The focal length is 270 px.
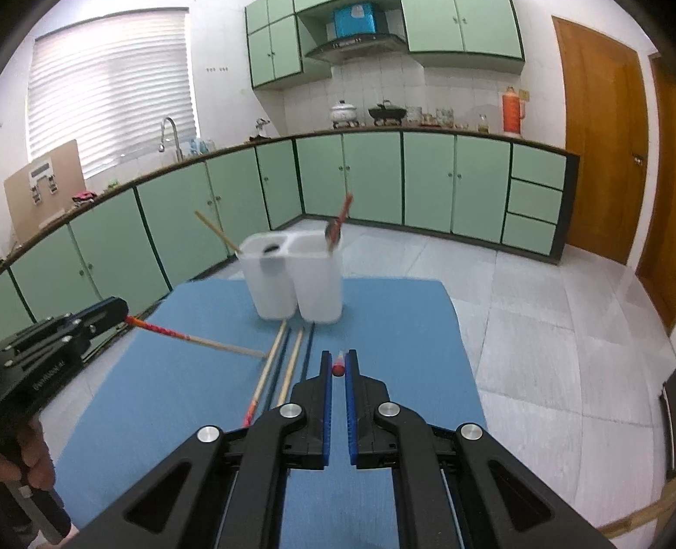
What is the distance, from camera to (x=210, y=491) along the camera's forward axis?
0.041 meters

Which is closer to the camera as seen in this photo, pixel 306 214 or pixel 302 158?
pixel 302 158

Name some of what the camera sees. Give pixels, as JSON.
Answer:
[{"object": "matching chopstick", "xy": [339, 368]}]

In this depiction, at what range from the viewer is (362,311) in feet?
1.405

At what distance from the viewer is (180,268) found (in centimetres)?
146.1

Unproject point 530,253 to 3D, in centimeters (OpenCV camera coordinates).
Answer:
(131.4, -16.1, 147.8)

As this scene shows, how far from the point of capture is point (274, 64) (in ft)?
5.964

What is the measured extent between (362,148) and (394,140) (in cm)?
25.9

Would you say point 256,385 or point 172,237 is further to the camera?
point 172,237

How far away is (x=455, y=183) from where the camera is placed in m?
1.575

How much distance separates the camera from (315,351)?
0.361 m

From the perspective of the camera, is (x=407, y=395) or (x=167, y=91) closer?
(x=407, y=395)

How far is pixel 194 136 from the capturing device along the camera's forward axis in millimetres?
1770

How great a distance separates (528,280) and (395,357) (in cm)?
142.6

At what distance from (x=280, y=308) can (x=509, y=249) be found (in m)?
1.734

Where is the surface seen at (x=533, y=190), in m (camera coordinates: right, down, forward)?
(1.221, -0.544, 1.280)

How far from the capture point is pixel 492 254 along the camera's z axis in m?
1.585

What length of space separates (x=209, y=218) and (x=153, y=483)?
176.2 centimetres
